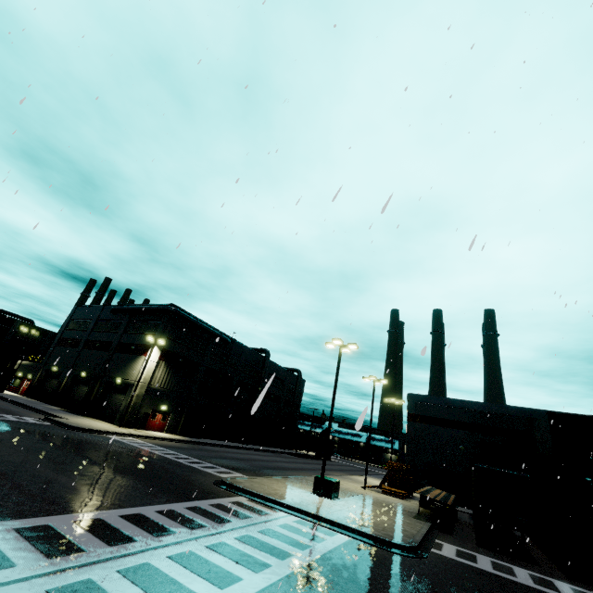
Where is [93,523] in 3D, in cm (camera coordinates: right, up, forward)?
(-574, -642, 837)

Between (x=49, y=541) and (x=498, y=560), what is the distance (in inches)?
731

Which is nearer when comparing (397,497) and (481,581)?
(481,581)

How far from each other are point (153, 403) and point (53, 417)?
30.7 ft

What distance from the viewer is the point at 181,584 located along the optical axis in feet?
21.2

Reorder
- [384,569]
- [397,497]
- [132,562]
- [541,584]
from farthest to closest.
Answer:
[397,497]
[541,584]
[384,569]
[132,562]

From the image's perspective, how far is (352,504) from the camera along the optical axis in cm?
1842

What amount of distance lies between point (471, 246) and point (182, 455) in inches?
1091

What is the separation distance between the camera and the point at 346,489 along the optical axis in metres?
24.0

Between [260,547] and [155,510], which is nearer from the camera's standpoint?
[260,547]

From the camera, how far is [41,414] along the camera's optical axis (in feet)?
98.0

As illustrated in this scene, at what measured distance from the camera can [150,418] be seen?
3531cm

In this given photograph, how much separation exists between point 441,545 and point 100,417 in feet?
121

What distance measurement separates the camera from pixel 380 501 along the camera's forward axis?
863 inches

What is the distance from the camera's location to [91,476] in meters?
12.8

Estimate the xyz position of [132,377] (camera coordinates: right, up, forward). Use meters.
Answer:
(-19.67, -9.70, 35.47)

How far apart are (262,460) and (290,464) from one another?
15.2 ft

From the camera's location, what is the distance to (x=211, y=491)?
48.9 ft

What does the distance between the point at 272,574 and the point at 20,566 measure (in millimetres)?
5557

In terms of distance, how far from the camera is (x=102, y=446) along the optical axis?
66.9 ft

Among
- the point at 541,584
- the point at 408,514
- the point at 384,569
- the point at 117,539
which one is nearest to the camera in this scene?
the point at 117,539

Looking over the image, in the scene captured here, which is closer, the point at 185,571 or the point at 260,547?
the point at 185,571

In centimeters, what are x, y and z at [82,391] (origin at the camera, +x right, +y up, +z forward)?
(-2830, -1253, 3912)
